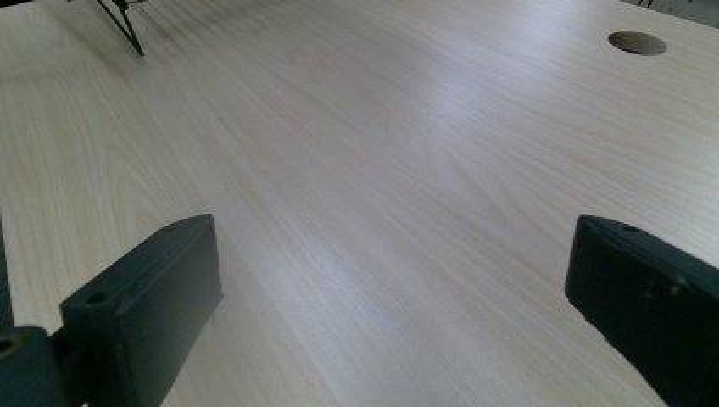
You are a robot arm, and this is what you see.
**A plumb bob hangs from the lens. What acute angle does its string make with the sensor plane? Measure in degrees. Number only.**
48

